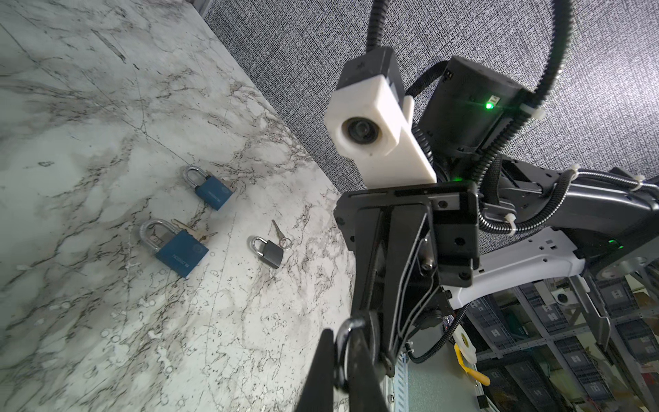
Which side of the gripper, left or right, faces away from the shut black padlock in the camera image?
Answer:
right
Which side of the shut black padlock do I put my fingers on to slide it farther from the gripper, right or left, in the camera view?
Answer:
right
